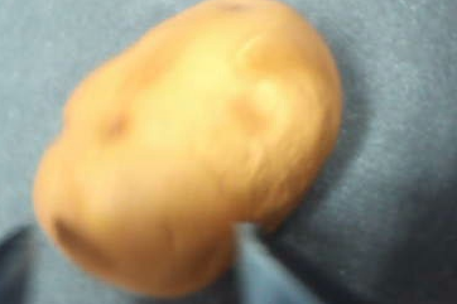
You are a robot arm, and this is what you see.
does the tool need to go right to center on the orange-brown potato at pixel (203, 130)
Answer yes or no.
Yes
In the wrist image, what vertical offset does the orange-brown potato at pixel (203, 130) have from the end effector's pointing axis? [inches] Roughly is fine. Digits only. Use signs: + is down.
-1
